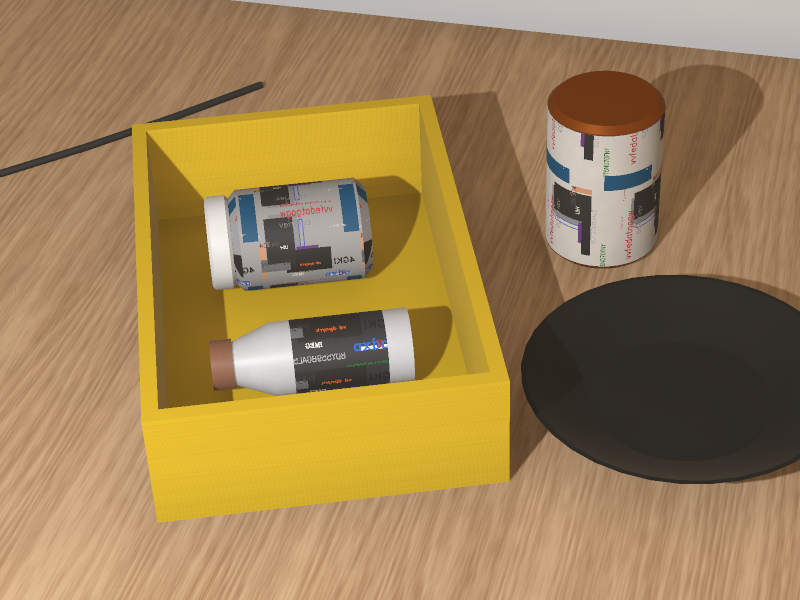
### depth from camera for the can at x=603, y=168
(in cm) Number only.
115.7

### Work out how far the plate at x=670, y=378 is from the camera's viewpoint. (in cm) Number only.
111.5

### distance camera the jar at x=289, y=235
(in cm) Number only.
115.8

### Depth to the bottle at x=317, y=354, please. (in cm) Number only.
108.9

